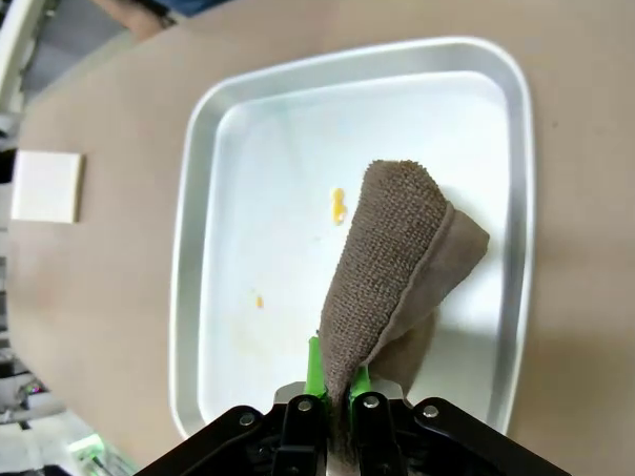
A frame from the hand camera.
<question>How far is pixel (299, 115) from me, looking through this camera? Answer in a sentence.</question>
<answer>Pixel (299, 115) is at a depth of 12.5 inches.</answer>
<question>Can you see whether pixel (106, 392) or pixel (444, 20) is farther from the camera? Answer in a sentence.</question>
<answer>Ranking pixel (106, 392) and pixel (444, 20) by depth, the farther comes out as pixel (106, 392).</answer>
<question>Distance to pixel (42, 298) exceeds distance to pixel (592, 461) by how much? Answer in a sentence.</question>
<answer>The difference in camera distance, pixel (42, 298) minus pixel (592, 461), is 16.0 inches.</answer>
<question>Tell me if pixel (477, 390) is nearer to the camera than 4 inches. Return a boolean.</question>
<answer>false</answer>
